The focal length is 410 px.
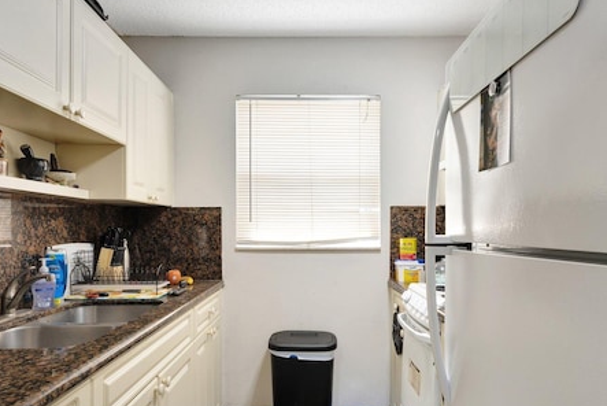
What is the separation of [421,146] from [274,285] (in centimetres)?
135

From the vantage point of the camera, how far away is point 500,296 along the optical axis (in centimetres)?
80

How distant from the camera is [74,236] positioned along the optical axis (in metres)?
2.27

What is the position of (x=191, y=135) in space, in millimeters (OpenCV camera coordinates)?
(-754, -446, 2825)

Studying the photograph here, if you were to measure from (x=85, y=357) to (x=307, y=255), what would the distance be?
5.99 ft

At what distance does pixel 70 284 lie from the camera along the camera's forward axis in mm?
2178

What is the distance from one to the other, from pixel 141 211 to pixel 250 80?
115 cm

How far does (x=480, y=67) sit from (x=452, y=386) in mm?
774

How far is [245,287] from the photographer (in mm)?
2735

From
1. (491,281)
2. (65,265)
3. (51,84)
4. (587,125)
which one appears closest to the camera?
(587,125)

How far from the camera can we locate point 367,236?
2.76 metres

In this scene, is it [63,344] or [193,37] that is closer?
[63,344]

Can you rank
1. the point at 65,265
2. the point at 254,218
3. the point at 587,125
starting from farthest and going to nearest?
1. the point at 254,218
2. the point at 65,265
3. the point at 587,125

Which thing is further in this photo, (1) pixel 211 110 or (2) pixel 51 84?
(1) pixel 211 110

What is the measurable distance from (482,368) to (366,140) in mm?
2083

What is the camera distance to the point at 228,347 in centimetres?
268

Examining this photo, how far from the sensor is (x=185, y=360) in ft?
5.98

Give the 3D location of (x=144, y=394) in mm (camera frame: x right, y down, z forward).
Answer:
(-531, 641, 1341)

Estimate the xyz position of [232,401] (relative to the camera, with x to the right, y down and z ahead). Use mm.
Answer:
(-471, 1312, 2648)

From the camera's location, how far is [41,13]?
148cm

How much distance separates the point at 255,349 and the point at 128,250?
1044mm

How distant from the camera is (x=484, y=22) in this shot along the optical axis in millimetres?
970

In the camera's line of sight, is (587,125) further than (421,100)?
No
